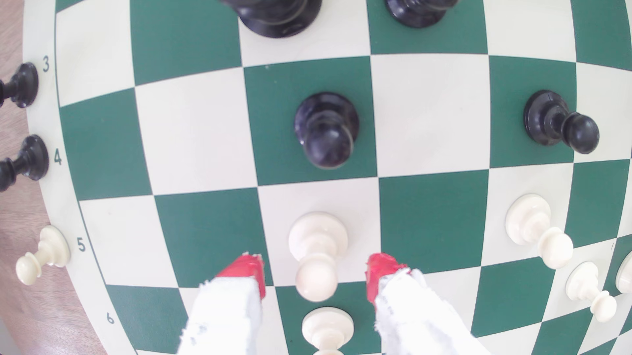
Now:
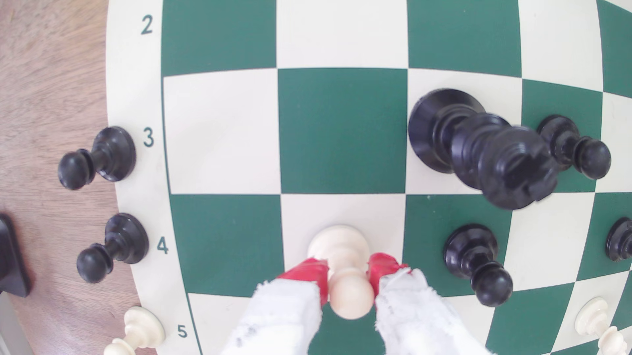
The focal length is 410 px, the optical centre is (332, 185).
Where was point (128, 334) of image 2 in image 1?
[39, 250]
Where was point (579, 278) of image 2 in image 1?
[493, 165]
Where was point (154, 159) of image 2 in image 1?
[49, 81]
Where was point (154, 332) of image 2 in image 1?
[60, 248]
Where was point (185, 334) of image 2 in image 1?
[83, 248]
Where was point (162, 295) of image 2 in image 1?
[62, 208]
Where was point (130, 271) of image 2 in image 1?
[40, 190]
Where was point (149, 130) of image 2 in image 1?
[47, 58]
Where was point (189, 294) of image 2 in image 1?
[80, 202]
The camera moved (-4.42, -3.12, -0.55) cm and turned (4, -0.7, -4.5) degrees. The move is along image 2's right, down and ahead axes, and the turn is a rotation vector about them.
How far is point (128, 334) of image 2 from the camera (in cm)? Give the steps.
Same point in image 1: (39, 250)
Lens distortion: too large to triangulate
Depth: about 12.7 cm
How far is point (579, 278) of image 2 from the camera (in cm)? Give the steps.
Same point in image 1: (493, 165)
Lens distortion: too large to triangulate
Depth: about 12.9 cm
